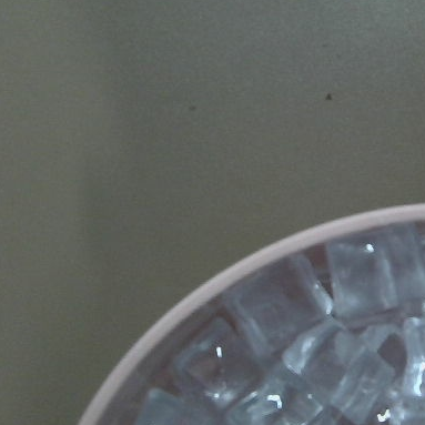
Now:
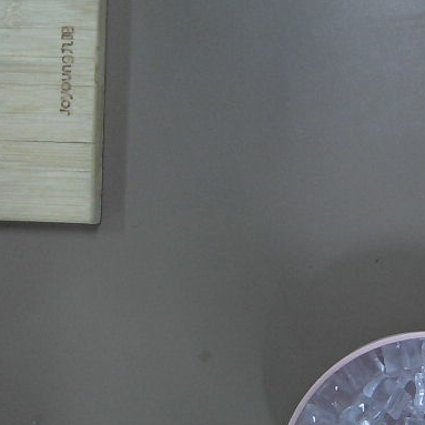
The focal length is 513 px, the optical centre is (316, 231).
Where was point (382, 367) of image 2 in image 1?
[327, 304]
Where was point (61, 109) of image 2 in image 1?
out of view
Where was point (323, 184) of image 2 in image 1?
out of view
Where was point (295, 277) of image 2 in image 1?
[163, 130]
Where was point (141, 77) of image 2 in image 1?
out of view
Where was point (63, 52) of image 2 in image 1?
out of view
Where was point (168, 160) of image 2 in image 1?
out of view
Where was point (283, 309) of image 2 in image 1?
[139, 193]
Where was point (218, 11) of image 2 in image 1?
out of view
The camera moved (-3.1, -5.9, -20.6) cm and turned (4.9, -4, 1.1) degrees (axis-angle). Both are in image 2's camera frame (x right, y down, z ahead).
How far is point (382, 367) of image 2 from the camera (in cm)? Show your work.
In image 1: (327, 304)
Lens distortion: small
Corrected for the turn = (327, 304) rotated by (-4.9, 4, -1.1) degrees = (365, 349)
Disparity in y = 349 - 367 = -18 px
Pixels from centre = 349 - 231 = 118 px
Depth = (focal length × move down - pixels from centre × move ahead) / disparity = (513 × (-5.9) - 118 × (-20.6)) / (-18) = (-3026.7 - (-2430.8)) / (-18) = -595.9 / (-18) = 33.1 cm
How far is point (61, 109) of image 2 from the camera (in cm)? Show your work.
In image 1: out of view, so can't triangulate
Depth by eye ≈ 40.9 cm
